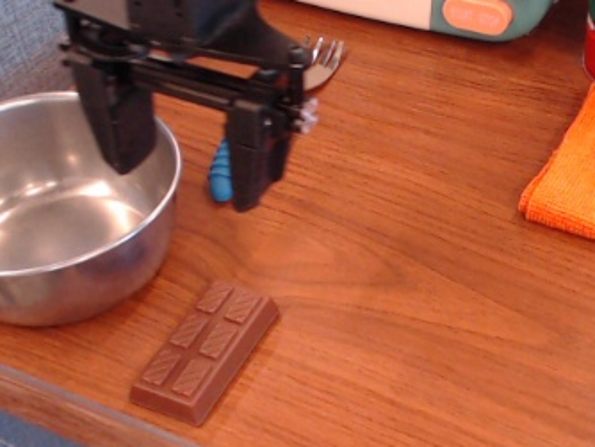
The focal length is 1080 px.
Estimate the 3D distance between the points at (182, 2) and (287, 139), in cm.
6.7
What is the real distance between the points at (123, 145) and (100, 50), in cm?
4.0
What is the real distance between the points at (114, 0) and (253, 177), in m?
0.081
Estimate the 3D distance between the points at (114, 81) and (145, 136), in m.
0.037
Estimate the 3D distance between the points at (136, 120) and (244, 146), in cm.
6.2
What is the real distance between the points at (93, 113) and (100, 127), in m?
0.006
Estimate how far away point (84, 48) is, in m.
0.392
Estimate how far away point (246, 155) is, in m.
0.384
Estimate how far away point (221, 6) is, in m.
0.375
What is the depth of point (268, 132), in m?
0.379
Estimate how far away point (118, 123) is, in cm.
40.8
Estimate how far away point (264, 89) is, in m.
0.374
